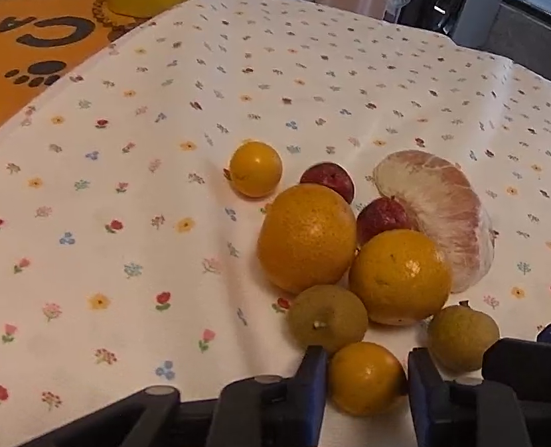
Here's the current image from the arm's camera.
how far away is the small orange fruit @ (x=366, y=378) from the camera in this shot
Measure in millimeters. Roughly 150 millimeters from the viewpoint.
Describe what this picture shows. A dark gripper is at a small orange fruit beside a cluster of other fruits, including dark red ones and a peeled citrus-like piece, on a white tablecloth with a small flower print.
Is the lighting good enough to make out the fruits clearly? Yes, the scene is lit well enough to see the fruits clearly.
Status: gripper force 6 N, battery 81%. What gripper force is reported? 6 N
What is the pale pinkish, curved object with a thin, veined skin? It looks like a peeled segment of a large citrus fruit.
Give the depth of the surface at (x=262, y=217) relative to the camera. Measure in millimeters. Estimated at 226 millimeters.
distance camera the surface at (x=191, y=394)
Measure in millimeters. 155 millimeters, roughly.
